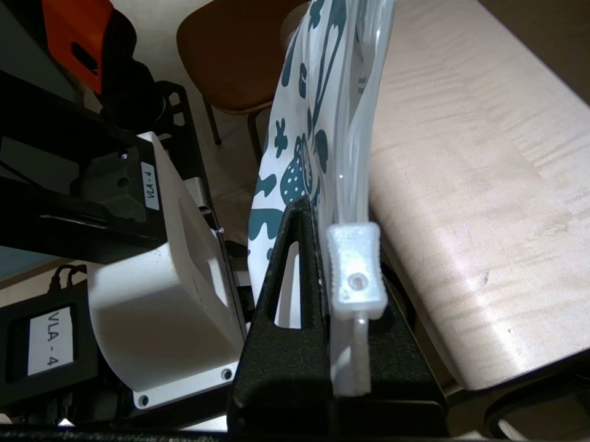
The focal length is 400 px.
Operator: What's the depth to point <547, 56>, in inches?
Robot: 15.7 in
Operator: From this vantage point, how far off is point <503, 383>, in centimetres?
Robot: 27.6 cm
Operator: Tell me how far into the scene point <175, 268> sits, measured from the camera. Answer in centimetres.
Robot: 24.9 cm
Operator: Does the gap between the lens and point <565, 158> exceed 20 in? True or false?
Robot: false
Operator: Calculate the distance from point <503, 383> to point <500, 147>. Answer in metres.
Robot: 0.200 m
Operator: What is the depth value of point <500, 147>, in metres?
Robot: 0.356 m
